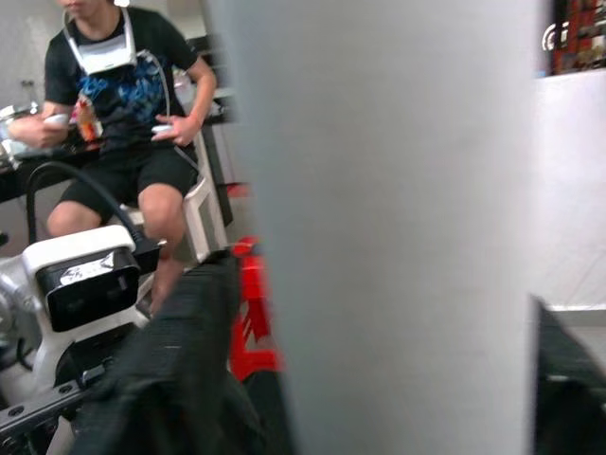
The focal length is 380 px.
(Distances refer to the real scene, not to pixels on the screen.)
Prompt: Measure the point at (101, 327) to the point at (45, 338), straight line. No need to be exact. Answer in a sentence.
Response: The 3D distance between the point at (101, 327) and the point at (45, 338) comes to 3cm.

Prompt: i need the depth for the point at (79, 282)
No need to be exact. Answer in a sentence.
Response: The camera is separated from the point at (79, 282) by 19cm.

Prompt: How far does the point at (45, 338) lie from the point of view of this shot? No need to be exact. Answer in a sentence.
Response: Relative to the camera, the point at (45, 338) sits at a depth of 20cm.

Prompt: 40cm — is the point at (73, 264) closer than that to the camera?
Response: yes

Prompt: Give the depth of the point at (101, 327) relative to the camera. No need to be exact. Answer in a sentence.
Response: The z-distance from the camera to the point at (101, 327) is 22cm.

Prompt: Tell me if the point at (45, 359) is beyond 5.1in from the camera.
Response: yes

